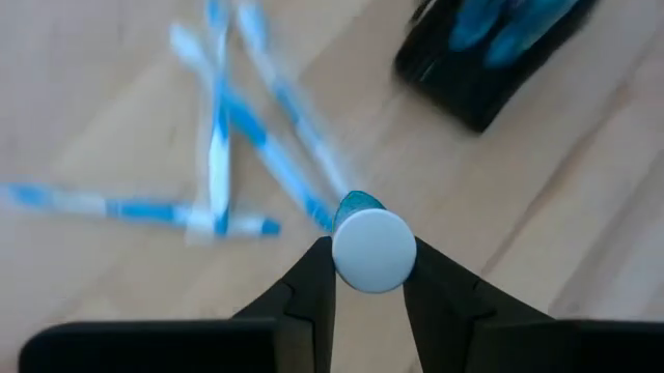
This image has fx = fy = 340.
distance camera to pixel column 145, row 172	9 inches
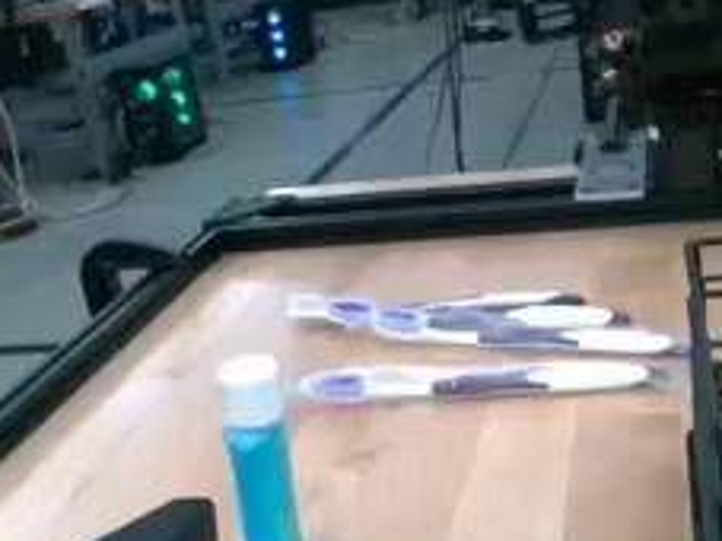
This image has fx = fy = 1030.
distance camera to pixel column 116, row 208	171 inches
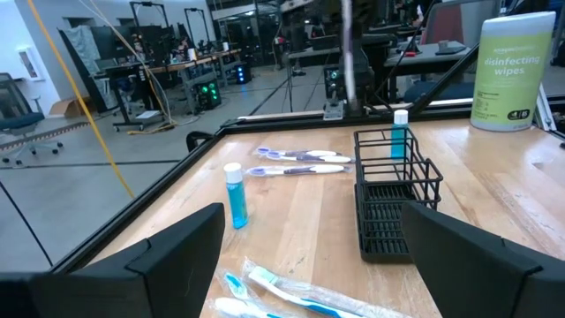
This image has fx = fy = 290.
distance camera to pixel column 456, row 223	3 inches
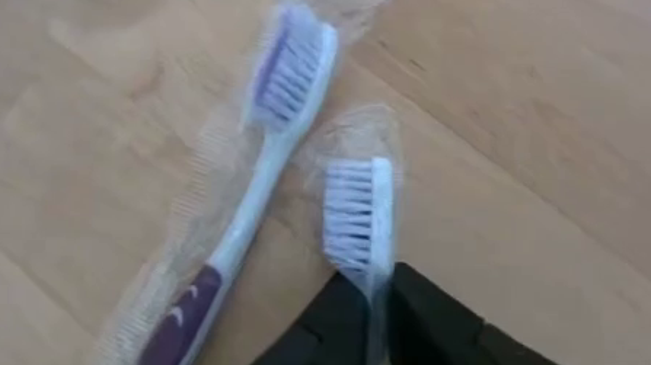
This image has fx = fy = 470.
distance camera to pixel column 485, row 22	5 inches
